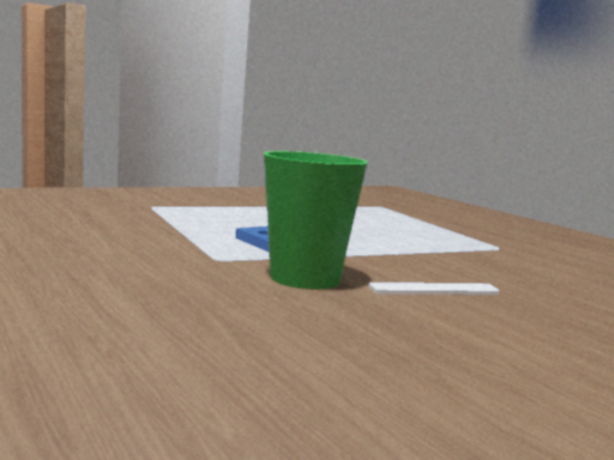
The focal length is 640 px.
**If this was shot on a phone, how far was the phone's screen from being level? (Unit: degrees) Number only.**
78

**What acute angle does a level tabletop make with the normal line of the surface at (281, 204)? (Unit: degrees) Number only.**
7

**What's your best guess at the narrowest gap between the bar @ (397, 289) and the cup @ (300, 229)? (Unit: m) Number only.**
0.024

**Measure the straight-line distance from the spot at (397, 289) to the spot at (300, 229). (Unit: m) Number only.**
0.094

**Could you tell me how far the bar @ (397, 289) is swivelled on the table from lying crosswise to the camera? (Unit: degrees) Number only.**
14

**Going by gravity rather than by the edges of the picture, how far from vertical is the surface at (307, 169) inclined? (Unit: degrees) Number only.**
7

